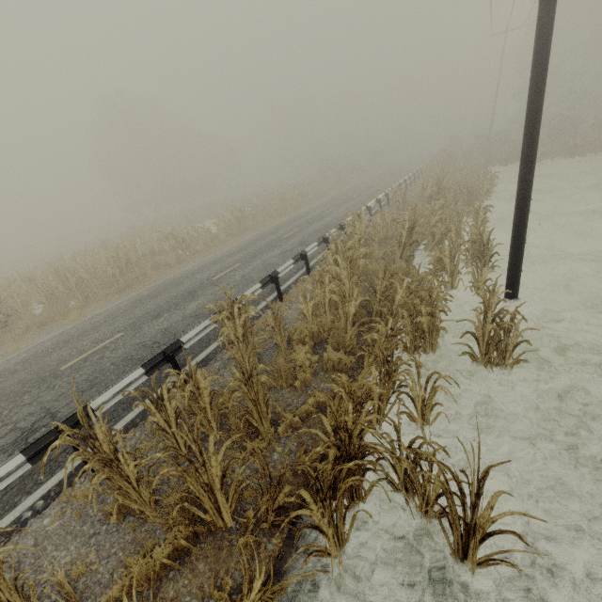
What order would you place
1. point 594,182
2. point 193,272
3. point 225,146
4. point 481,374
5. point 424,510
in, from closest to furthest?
point 424,510 < point 481,374 < point 193,272 < point 594,182 < point 225,146

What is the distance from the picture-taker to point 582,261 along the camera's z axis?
31.1 feet

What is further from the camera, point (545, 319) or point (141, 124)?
point (141, 124)

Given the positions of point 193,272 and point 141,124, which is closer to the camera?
point 193,272

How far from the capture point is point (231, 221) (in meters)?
22.9

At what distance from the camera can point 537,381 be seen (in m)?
5.49

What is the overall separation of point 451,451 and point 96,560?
4968mm

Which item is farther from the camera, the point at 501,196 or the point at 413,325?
the point at 501,196

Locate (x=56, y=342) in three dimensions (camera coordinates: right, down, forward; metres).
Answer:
(-7.89, 1.35, 9.73)

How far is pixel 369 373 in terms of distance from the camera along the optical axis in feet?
19.7

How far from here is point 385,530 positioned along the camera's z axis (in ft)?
12.5

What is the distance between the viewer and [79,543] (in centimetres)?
393

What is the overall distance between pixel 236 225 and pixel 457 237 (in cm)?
1664

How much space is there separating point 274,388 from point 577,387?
17.6 ft

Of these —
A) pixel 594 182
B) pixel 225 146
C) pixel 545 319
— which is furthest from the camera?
pixel 225 146

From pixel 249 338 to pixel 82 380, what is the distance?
14.2 feet

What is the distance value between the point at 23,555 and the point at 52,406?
3193 mm

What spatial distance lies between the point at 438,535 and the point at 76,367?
8.62 metres

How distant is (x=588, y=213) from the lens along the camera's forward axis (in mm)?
13445

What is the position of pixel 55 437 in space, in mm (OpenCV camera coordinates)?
(-3775, 2108, 4637)

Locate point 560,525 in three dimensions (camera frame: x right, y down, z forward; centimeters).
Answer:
(304, 263, 353)
